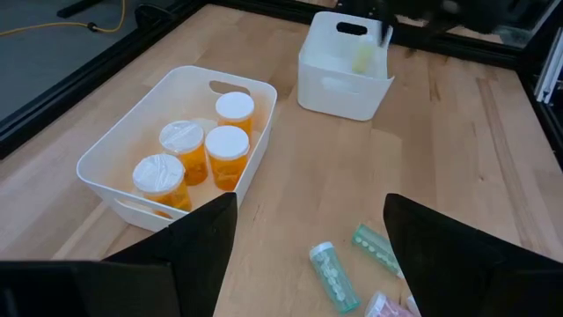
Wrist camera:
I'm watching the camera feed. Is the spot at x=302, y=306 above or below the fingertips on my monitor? below
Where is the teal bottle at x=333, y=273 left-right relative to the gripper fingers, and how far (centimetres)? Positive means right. 3.8
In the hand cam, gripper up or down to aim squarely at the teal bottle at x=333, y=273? down
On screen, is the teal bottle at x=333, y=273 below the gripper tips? yes
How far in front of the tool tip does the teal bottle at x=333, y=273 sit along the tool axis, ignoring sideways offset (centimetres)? 12.8
